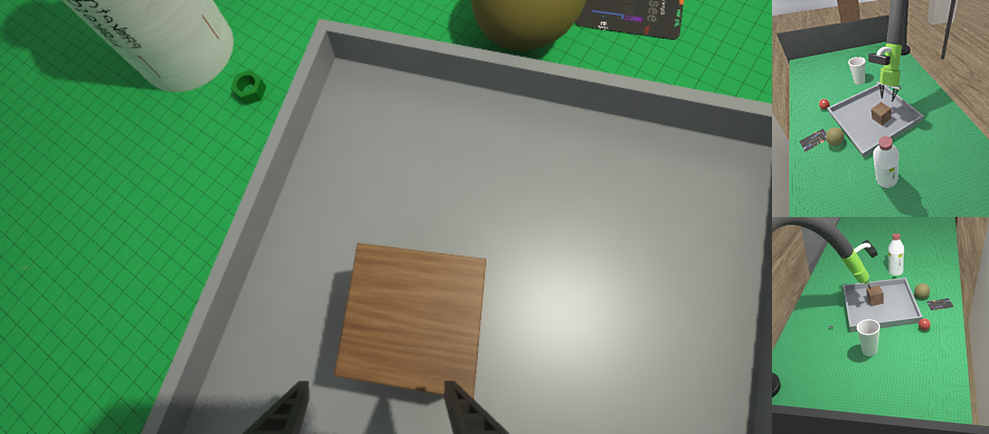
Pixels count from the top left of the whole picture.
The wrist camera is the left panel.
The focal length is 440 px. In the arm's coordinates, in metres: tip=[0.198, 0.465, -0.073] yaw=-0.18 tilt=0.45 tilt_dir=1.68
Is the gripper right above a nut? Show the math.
Nut: at (246, 81)
Where the gripper would land: (387, 384)
Offset right in the image ≈ -0.089 m
Offset up in the image ≈ 0.162 m
Image right, in the arm's axes = (cos(yaw), sin(yaw)) = (cos(-0.18), sin(-0.18)) = (0.984, -0.179)
Image up, in the arm's axes = (-sin(yaw), cos(yaw)) = (0.179, 0.984)
Move = offset right × image right + offset up × image up = -0.089 × (0.984, -0.179) + 0.162 × (0.179, 0.984) = (-0.059, 0.175) m
Target = tip + move = (0.198, 0.465) + (-0.059, 0.175) = (0.139, 0.640) m
Distance to move = √((-0.059)² + 0.175²) = 0.185 m
Lined up (within 0.02 m)? 0.185 ≥ 0.02, so no
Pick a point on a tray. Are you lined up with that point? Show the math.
Tray: at (521, 183)
Where the gripper would land: (387, 384)
Offset right in the image ≈ 0.061 m
Offset up in the image ≈ 0.091 m
Image right, in the arm's axes = (cos(yaw), sin(yaw)) = (cos(-0.18), sin(-0.18)) = (0.984, -0.179)
Image up, in the arm's axes = (-sin(yaw), cos(yaw)) = (0.179, 0.984)
Move = offset right × image right + offset up × image up = 0.061 × (0.984, -0.179) + 0.091 × (0.179, 0.984) = (0.076, 0.079) m
Target = tip + move = (0.198, 0.465) + (0.076, 0.079) = (0.274, 0.544) m
Distance to move = √(0.076² + 0.079²) = 0.110 m
Lined up (within 0.02 m)? 0.110 ≥ 0.02, so no
